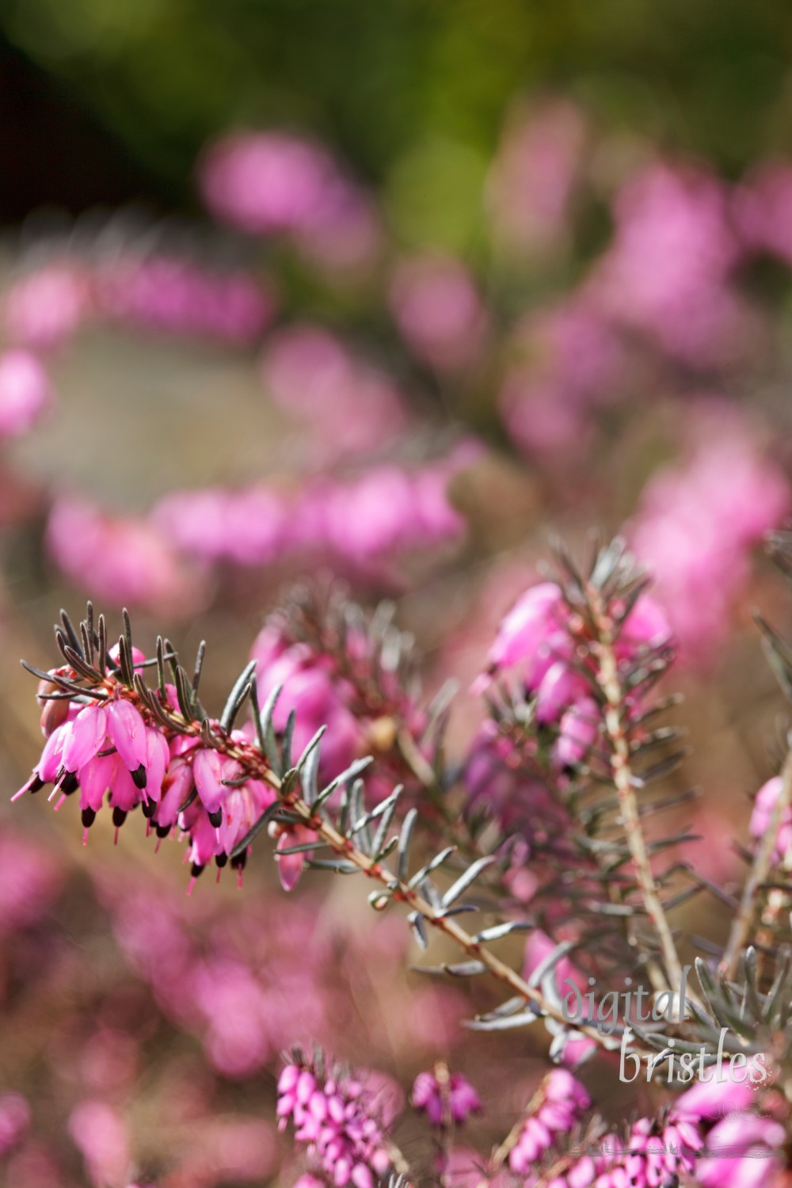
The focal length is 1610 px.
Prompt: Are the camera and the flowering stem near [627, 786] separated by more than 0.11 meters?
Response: Yes.

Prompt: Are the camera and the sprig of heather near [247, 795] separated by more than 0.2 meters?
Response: No.

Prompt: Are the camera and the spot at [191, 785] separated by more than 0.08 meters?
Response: Yes.

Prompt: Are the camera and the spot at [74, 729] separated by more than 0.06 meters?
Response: Yes.

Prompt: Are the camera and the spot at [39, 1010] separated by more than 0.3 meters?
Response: No.

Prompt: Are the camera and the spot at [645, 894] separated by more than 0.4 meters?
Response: No.

